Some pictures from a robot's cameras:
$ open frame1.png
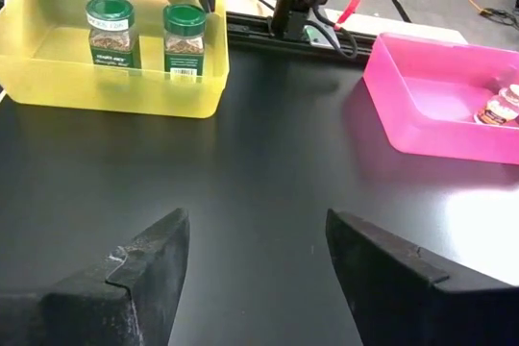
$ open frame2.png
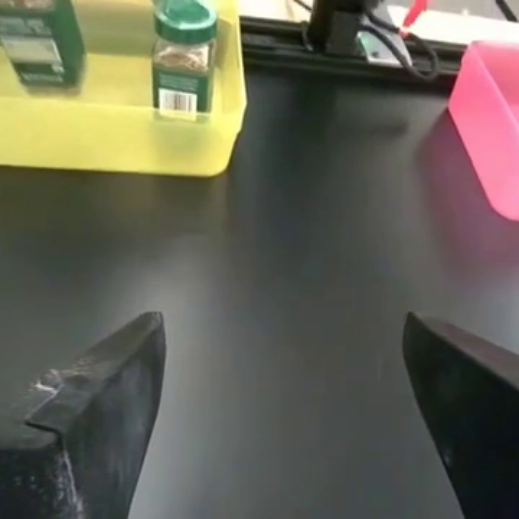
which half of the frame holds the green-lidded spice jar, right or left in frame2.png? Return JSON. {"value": "left"}
